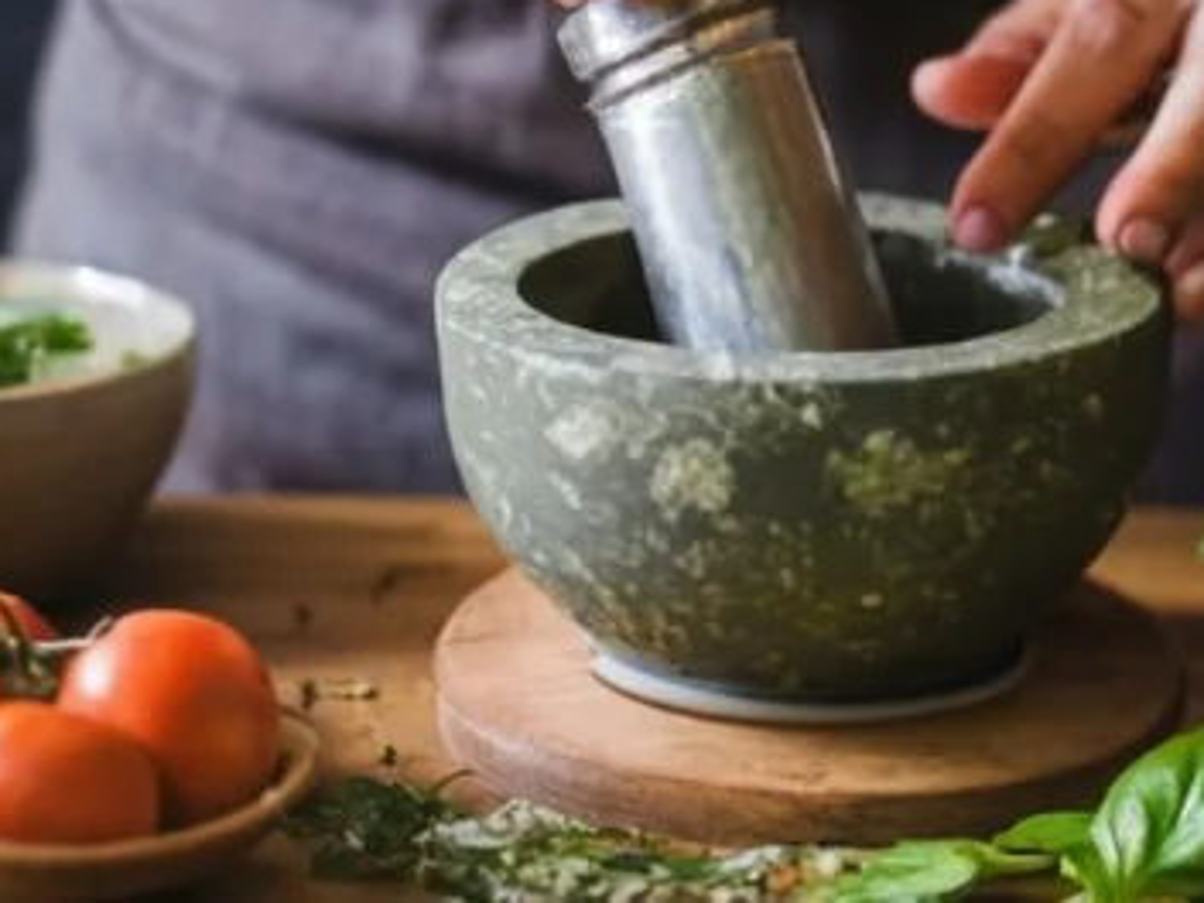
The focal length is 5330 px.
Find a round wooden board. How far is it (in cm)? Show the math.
Pixel: (798, 771)
Opposite edges: (442, 730), (1161, 737)
Size in pixels = √((1161 - 442)² + (737 - 730)²) = 719 px
True size ≈ 15.9 cm
Depth = focal length · true size / size in pixels = 5330 · 15.9 / 719 = 117.9 cm
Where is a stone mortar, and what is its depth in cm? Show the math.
Pixel: (805, 456)
Opposite edges: (456, 442), (1147, 456)
Size in pixels = √((1147 - 456)² + (456 - 442)²) = 691 px
True size ≈ 15.1 cm
Depth = focal length · true size / size in pixels = 5330 · 15.1 / 691 = 116.5 cm
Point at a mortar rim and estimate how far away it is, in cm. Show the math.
Pixel: (593, 220)
Opposite edges: (436, 295), (1168, 309)
Size in pixels = √((1168 - 436)² + (309 - 295)²) = 732 px
True size ≈ 16.6 cm
Depth = focal length · true size / size in pixels = 5330 · 16.6 / 732 = 120.9 cm
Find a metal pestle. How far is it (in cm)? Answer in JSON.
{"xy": [726, 159], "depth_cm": 119.4}
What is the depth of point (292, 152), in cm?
157.1
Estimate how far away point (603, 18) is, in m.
1.22
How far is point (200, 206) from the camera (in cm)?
158.6
